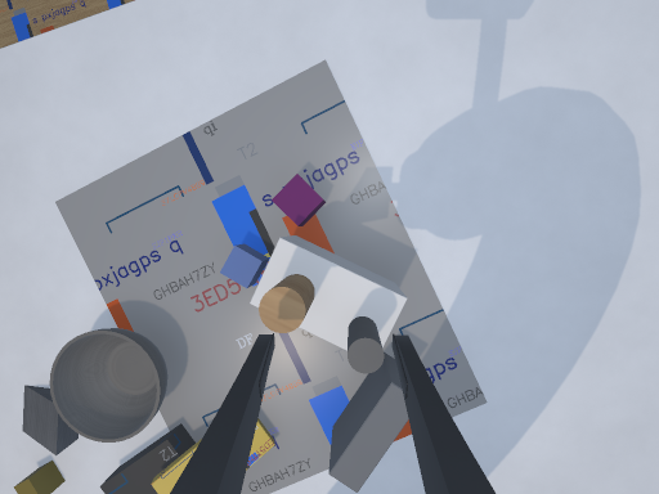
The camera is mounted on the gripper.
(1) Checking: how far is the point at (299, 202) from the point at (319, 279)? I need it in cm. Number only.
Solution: 7
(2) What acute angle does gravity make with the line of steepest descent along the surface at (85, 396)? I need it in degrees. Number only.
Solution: 27
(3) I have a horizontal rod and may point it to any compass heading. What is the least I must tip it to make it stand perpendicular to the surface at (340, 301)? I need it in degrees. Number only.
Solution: 90
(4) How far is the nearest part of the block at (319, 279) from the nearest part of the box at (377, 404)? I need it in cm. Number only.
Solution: 2
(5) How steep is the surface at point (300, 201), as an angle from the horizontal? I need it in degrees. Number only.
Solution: 0
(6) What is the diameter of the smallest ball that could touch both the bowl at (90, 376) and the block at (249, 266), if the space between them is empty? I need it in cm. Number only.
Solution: 9
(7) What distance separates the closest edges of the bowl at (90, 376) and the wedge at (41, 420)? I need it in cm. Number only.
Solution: 2
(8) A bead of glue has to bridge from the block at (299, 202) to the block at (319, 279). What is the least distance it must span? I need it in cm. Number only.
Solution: 1
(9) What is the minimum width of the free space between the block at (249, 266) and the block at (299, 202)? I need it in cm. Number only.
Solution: 4
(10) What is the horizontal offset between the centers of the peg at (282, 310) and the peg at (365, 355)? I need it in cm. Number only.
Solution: 6
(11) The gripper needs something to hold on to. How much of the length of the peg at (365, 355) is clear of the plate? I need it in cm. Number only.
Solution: 5
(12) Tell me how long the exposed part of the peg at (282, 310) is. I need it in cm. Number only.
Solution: 5
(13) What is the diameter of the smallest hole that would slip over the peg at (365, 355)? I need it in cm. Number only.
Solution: 2
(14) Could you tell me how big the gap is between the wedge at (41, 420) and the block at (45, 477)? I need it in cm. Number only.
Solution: 3
